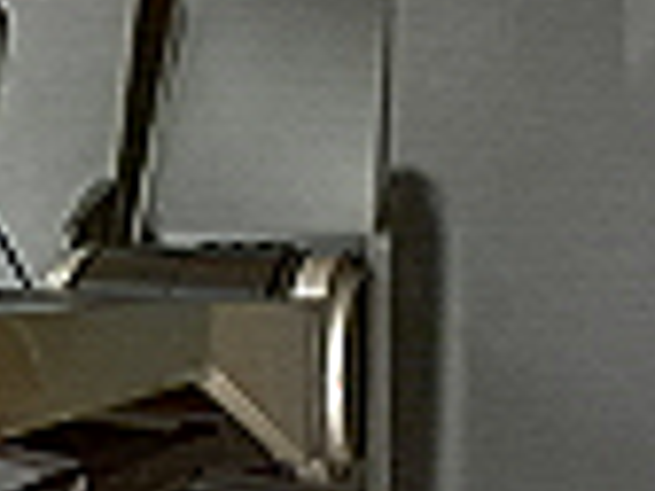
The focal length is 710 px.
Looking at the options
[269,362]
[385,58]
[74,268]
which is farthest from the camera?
[385,58]

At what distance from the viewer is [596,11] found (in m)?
0.419

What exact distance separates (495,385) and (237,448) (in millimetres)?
151

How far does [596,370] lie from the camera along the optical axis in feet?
1.280

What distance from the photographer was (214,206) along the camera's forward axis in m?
0.497

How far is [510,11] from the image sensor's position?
1.408 ft

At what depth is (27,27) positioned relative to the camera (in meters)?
0.535

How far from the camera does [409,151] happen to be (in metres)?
0.425

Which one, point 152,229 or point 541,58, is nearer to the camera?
point 541,58

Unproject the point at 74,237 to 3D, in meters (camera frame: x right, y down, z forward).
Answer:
(-0.181, -0.005, 0.484)

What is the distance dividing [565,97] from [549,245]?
83 millimetres

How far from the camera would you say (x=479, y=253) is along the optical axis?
40.6 centimetres

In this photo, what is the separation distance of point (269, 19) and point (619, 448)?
352mm

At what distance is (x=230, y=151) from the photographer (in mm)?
503

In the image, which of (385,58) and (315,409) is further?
(385,58)

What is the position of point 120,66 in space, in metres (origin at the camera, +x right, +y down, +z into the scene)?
(-0.152, -0.134, 0.502)

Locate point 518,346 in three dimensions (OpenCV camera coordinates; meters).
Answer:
(0.097, 0.052, 0.395)

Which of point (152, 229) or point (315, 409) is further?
point (152, 229)

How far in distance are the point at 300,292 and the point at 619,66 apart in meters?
0.219

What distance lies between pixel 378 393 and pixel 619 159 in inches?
7.03

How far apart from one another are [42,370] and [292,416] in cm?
14.9

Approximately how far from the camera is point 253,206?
487 millimetres

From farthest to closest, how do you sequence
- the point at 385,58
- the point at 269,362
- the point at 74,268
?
1. the point at 385,58
2. the point at 74,268
3. the point at 269,362
